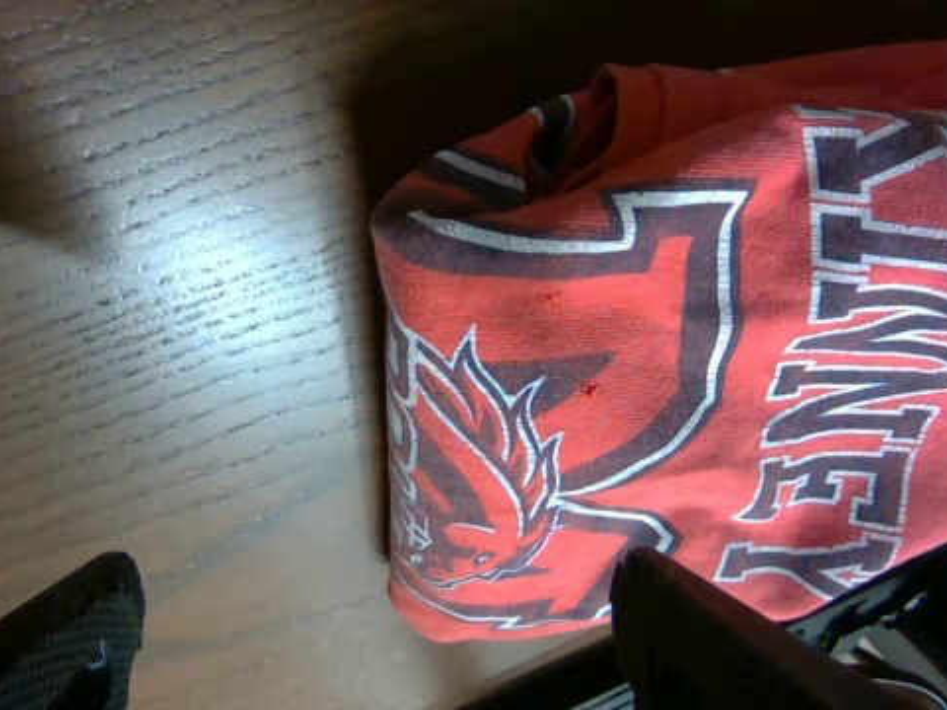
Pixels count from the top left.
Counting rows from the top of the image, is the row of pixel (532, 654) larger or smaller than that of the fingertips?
larger
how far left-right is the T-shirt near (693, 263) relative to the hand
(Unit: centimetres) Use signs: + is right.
5.5
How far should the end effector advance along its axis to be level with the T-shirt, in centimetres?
3.5
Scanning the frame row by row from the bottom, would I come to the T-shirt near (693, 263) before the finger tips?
no
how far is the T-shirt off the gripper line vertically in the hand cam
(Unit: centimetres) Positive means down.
-3.8
